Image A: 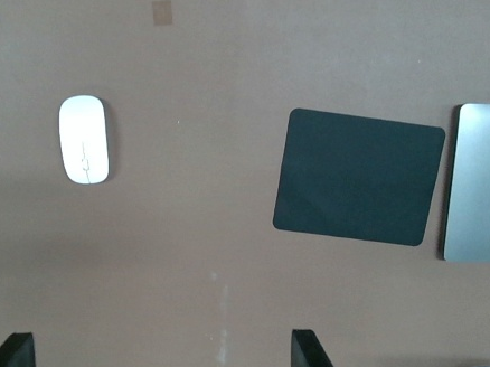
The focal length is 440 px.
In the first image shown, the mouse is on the left.
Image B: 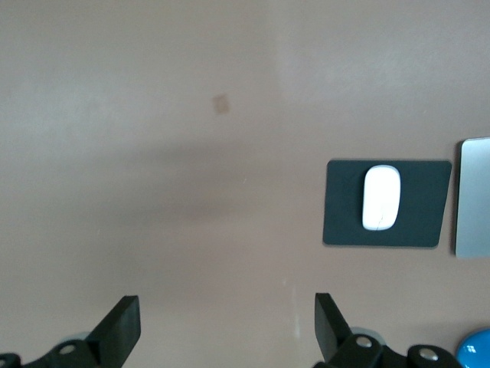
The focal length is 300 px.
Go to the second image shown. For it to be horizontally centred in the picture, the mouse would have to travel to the left.
